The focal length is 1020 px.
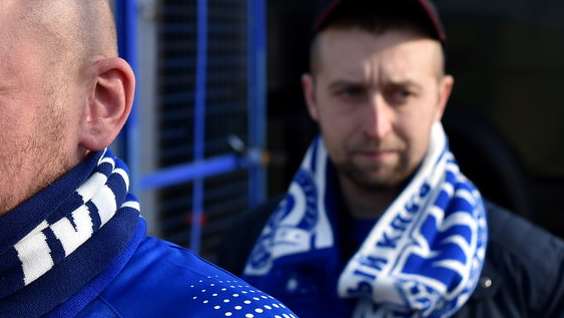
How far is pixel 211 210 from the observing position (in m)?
5.44

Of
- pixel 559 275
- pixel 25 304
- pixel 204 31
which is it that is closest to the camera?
pixel 25 304

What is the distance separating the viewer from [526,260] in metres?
2.08

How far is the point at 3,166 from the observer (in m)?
1.23

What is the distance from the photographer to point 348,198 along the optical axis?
7.98ft

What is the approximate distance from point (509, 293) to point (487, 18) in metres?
3.40

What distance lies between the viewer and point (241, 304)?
4.01 feet

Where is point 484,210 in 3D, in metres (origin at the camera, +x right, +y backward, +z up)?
(0.43, -2.24, -0.11)

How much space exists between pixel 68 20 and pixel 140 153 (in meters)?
3.73

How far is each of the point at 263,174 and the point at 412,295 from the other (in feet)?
11.8

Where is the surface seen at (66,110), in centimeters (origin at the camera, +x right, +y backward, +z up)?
(-28, -131, 6)

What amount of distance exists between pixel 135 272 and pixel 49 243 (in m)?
0.12

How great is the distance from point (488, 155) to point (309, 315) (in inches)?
125

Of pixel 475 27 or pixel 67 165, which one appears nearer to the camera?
pixel 67 165

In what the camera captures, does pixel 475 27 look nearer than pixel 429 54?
No

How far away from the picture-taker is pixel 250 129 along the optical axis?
5.43 metres

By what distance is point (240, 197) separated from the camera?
18.1 feet

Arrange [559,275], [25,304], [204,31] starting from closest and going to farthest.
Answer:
1. [25,304]
2. [559,275]
3. [204,31]

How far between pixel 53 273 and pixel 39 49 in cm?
29

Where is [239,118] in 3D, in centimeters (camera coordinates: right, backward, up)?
(-23, -552, 22)

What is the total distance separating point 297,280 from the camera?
7.17 ft

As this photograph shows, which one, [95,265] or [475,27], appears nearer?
[95,265]

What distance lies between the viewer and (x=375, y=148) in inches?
92.0
